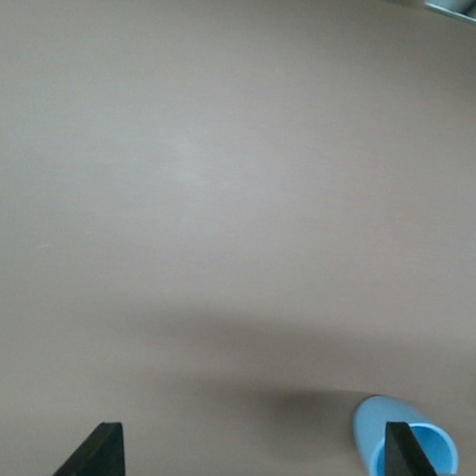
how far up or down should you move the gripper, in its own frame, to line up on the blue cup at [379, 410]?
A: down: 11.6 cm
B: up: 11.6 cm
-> A
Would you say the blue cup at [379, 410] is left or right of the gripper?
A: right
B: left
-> A
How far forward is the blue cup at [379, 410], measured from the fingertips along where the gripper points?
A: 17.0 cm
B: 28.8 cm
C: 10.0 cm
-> B
